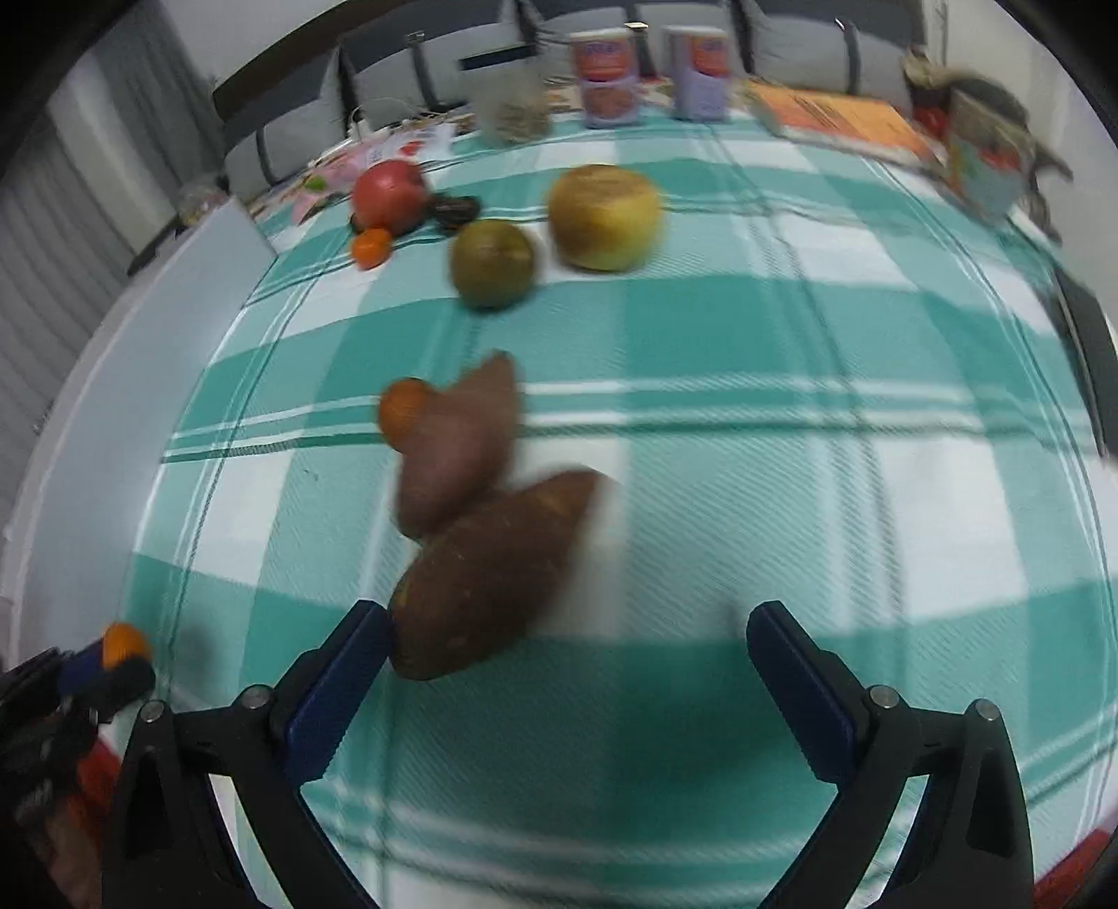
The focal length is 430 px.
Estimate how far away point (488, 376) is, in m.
0.154
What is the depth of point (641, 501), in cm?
15.0
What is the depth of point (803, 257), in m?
0.196
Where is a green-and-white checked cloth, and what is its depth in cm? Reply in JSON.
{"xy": [829, 402], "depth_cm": 15.3}
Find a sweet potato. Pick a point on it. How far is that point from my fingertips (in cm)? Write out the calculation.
Where the fingertips would meet: pixel (569, 599), depth: about 12.9 cm
Sweet potato: pixel (475, 588), depth: about 11.3 cm
Ahead = object depth - fingertip depth = 11.3 - 12.9 = -1.6 cm
Right of the fingertips: about -2.6 cm
Down from the fingertips: about -0.7 cm
Total distance = sqrt(ahead^2 + right^2 + down^2) = sqrt((-1.6)^2 + (-2.6)^2 + (-0.7)^2) = 3.1 cm
